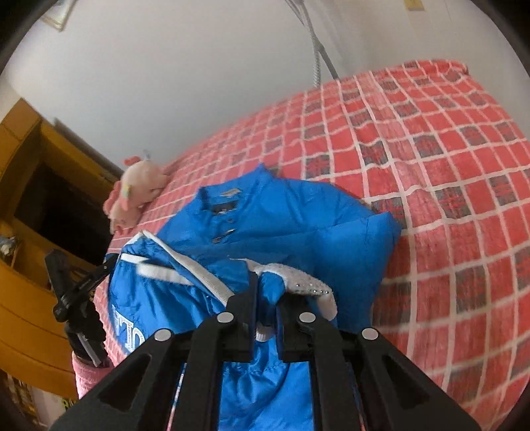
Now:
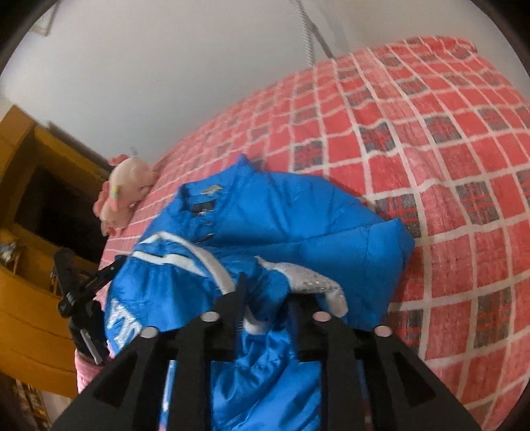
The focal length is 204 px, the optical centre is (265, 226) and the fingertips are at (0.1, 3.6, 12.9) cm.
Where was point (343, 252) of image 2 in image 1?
[348, 237]
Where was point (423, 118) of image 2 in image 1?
[412, 137]
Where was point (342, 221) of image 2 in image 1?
[346, 216]
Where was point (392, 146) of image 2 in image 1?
[385, 160]
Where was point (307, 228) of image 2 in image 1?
[320, 221]
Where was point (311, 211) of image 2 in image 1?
[323, 209]
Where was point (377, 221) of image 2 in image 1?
[373, 214]
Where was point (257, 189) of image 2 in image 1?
[276, 191]
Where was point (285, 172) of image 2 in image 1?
[298, 180]
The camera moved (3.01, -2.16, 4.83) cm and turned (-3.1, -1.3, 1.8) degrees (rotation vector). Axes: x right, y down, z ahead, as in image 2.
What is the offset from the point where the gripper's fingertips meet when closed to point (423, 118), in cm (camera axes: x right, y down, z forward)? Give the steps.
Same point in image 1: (412, 137)
Lens distortion: too large to triangulate
Depth by eye ~ 16.1 cm
Right of the camera ~ 18.8 cm
Down from the camera ~ -12.9 cm
Offset = (right, down, depth) - fingertips = (18.8, -12.9, 16.1) - (0.1, 3.6, 12.9) = (18.7, -16.5, 3.2) cm
Between the fingers? no
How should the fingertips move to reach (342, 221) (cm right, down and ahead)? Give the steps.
Same point in image 1: (346, 216)
Lens distortion: small
With the camera's turn undone = (346, 216) rotated by (3.1, 1.3, -1.8) degrees = (351, 202)
Shift in y = 202 - 221 = -19 px
Pixels from centre = 202 - 226 = -24 px
Depth = (focal length * move down - pixels from centre * move ahead) / shift = (204 * (-2.16) - (-24) * 4.83) / (-19) = (-440.64 - (-115.92)) / (-19) = -324.72 / (-19) = 17.1 cm
Right of the camera ~ 6.8 cm
Down from the camera ~ -0.5 cm
Offset = (right, down, depth) - fingertips = (6.8, -0.5, 17.1) - (0.1, 3.6, 12.9) = (6.7, -4.1, 4.2) cm
Between the fingers? no
